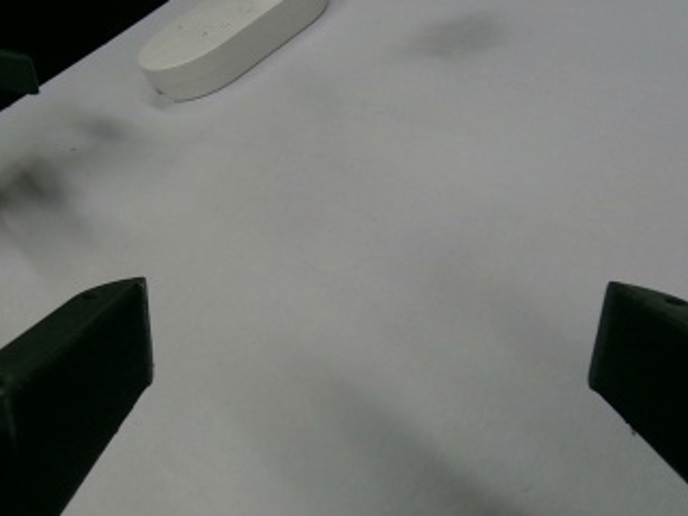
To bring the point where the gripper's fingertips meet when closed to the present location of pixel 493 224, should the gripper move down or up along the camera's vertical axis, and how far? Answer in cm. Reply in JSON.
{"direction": "up", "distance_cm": 2.1}

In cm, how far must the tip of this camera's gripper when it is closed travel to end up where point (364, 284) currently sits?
9.4

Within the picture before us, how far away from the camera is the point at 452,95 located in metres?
0.27

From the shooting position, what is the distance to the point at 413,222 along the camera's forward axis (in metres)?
0.22

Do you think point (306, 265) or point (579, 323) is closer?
point (579, 323)

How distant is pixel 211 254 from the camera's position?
247mm

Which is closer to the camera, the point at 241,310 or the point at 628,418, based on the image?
the point at 628,418

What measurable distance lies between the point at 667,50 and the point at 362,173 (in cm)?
16.3

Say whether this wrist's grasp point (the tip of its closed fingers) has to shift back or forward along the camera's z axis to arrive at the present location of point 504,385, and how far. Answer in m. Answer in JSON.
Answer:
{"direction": "forward", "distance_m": 0.049}

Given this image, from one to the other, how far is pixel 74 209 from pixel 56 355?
300mm

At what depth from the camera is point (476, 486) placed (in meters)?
0.14

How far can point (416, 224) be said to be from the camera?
0.717 feet

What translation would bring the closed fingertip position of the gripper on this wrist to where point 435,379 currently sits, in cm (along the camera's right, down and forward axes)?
(2.9, 3.7, 5.7)

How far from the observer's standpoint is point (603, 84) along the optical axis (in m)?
0.24

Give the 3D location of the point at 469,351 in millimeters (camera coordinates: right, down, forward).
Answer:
(46, 34, 173)

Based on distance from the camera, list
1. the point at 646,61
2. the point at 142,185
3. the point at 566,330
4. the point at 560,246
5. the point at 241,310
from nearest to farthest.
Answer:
1. the point at 566,330
2. the point at 560,246
3. the point at 241,310
4. the point at 646,61
5. the point at 142,185

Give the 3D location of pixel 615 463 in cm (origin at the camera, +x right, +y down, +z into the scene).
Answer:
(7.9, 6.0, 13.9)

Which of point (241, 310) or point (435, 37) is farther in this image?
point (435, 37)

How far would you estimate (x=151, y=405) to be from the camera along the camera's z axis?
19.8 cm

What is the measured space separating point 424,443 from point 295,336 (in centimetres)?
6.9

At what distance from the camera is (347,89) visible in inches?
12.19

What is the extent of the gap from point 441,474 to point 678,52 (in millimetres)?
233

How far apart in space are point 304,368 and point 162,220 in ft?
0.49

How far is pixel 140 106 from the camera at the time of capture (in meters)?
0.39

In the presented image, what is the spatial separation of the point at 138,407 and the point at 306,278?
93 mm

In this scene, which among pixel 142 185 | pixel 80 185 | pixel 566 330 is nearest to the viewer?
pixel 566 330

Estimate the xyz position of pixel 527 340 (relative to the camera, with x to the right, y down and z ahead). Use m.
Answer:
(0.065, 0.029, 0.169)
